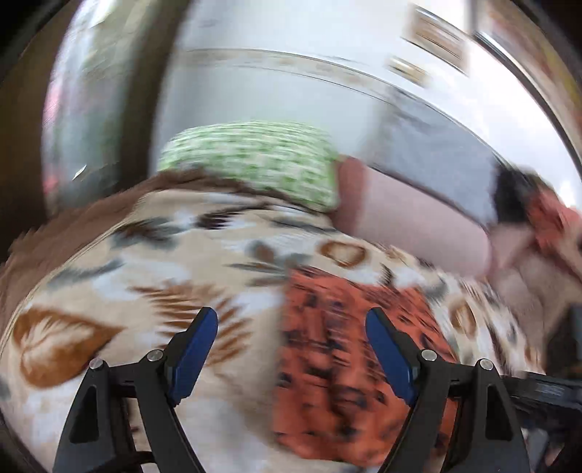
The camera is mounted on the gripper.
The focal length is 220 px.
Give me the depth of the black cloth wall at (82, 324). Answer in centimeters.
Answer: No black cloth wall in view, so I can't say.
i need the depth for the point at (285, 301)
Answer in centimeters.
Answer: The camera is 31.4 centimetres from the point at (285, 301).
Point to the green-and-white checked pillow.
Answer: (254, 160)
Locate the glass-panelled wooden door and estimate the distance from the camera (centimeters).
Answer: I can't find the glass-panelled wooden door in this picture.
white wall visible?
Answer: Yes
